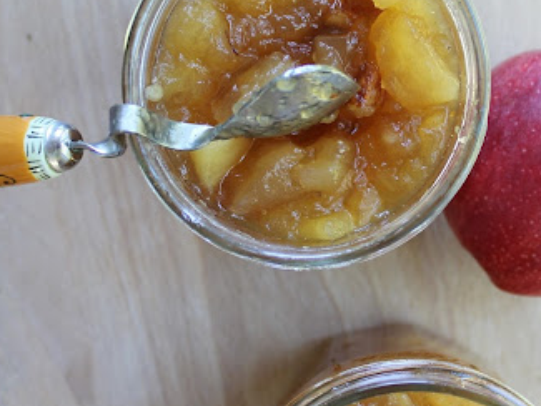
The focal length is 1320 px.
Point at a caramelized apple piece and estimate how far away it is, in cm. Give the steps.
Pixel: (411, 62)
Opposite edges: (382, 14), (440, 103)
Apparent size = sqrt((440 - 382)^2 + (103 - 14)^2) = 106 px
Physical size: about 2.8 cm
Distance from the camera = focal length * physical size / apparent size = 1320 * 2.8 / 106 = 34.9 cm
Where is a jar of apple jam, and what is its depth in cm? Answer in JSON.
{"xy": [305, 20], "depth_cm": 35.2}
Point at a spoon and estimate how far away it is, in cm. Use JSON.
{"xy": [60, 140], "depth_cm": 34.3}
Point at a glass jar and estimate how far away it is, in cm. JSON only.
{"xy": [170, 0], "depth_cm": 36.7}
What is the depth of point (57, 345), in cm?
41.7
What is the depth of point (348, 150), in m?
0.348
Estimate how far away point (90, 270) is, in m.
0.416
